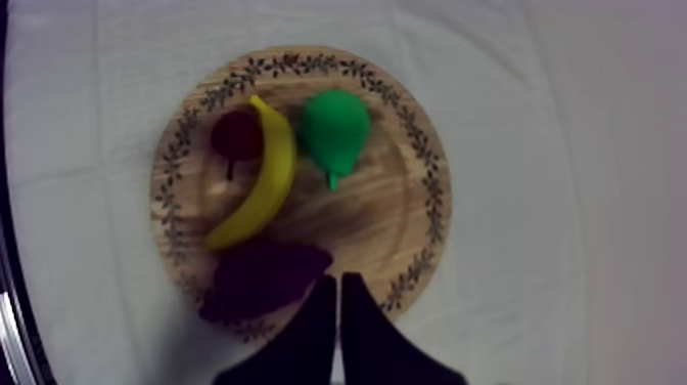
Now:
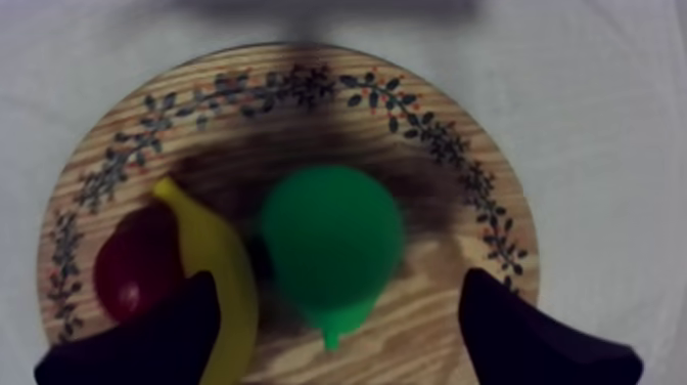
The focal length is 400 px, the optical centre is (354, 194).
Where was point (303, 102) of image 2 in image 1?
[322, 70]
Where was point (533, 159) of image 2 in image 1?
[437, 112]
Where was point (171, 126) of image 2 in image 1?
[260, 73]
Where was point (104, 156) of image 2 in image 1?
[222, 82]
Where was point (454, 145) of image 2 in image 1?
[392, 96]
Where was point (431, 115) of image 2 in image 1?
[381, 81]
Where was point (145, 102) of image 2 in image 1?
[248, 61]
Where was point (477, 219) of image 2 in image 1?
[407, 135]
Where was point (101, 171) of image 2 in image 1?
[219, 90]
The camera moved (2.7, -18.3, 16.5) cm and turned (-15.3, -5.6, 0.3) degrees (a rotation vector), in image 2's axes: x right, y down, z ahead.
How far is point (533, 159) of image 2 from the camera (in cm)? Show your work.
In image 1: (437, 112)
Lens distortion: too large to triangulate
Estimated depth ≈ 22.0 cm
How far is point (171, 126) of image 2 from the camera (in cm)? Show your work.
In image 1: (260, 73)
Lens distortion: too large to triangulate
Estimated depth ≈ 17.2 cm
